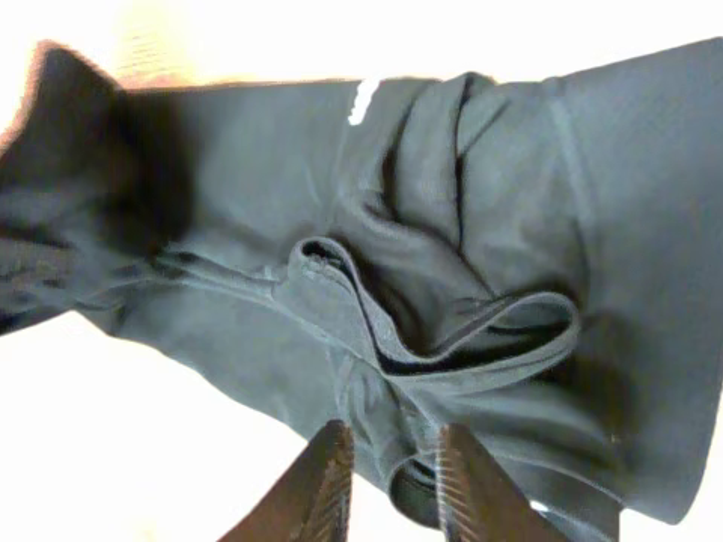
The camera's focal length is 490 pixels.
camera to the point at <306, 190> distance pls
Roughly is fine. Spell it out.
eleven inches

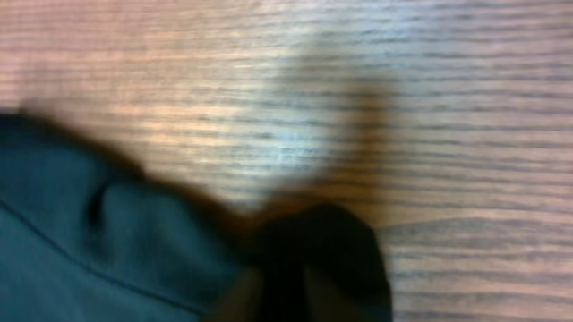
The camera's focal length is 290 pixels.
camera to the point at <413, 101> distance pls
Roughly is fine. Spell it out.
four inches

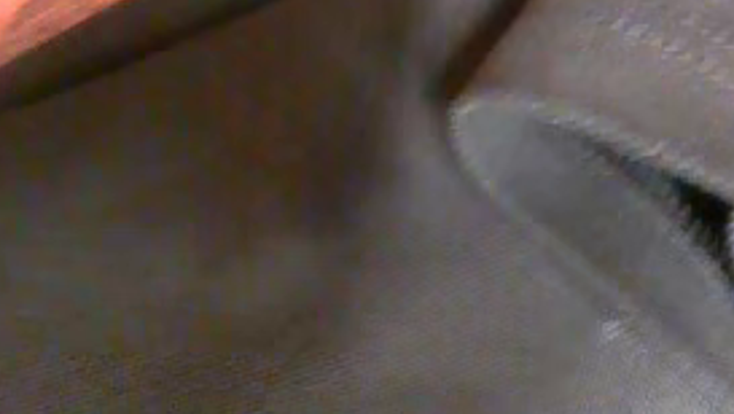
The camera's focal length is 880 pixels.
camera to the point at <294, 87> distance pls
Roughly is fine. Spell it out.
five inches

